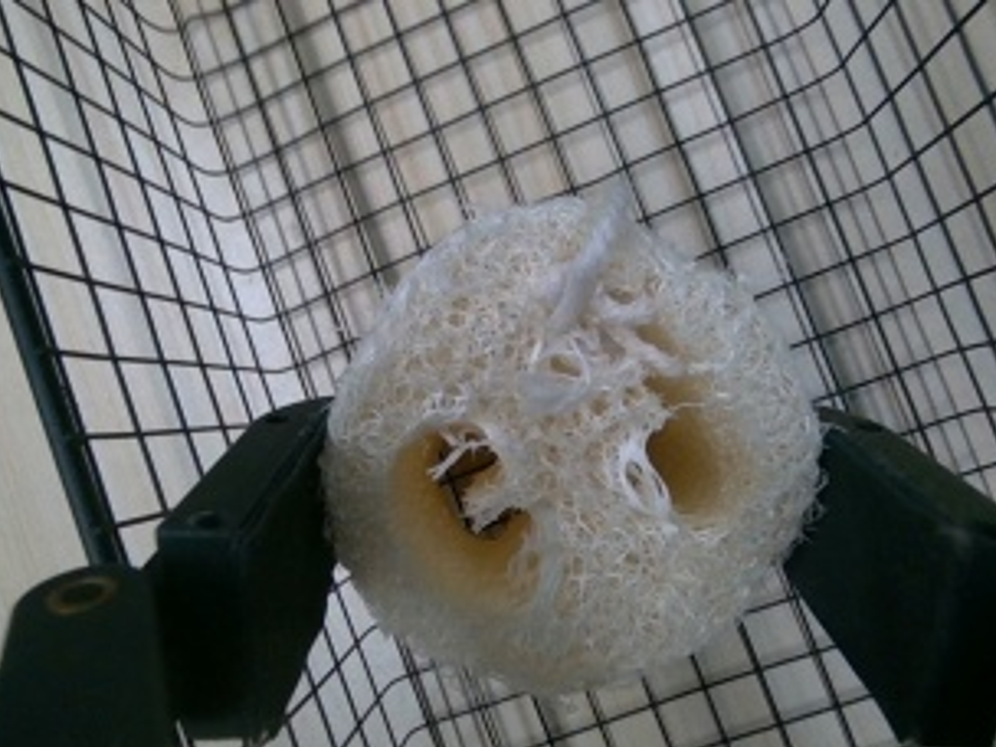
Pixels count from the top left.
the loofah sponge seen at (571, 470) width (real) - 5 cm
